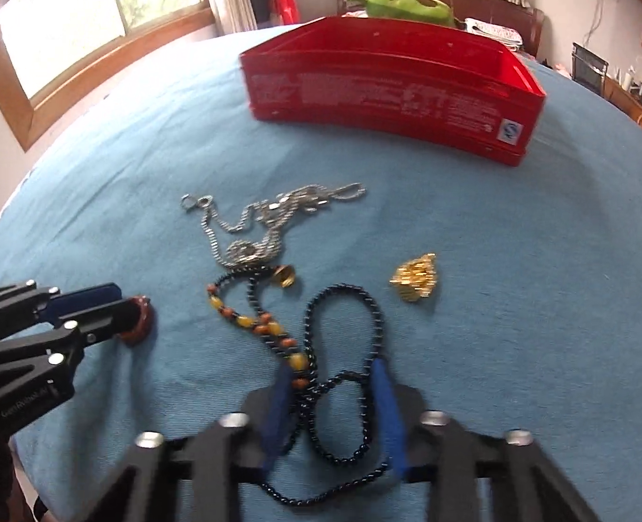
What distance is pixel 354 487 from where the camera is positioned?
0.291 ft

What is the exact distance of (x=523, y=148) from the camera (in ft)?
0.554

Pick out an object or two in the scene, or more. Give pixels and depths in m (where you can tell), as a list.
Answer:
- black bead necklace (371,310)
- silver chain (258,225)
- gold charm (415,281): 0.133 m

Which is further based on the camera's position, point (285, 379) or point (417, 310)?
point (417, 310)

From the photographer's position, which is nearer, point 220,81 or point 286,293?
point 286,293

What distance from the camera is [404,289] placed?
13.3 centimetres

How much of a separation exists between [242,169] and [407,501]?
0.223 m

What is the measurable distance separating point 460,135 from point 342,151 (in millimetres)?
91

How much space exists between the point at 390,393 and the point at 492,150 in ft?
0.643

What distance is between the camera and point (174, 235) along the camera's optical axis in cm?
17.4

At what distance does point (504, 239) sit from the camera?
14.7 centimetres

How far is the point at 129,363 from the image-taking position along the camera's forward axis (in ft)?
0.416

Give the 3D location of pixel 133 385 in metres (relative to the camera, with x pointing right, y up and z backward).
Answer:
(-0.102, -0.063, -0.120)

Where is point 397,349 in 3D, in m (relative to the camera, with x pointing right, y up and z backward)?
(0.034, -0.039, -0.120)

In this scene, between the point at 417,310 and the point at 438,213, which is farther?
the point at 438,213

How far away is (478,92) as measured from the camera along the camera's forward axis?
0.154 meters

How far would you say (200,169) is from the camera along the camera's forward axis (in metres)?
0.209

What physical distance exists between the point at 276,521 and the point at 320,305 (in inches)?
4.04
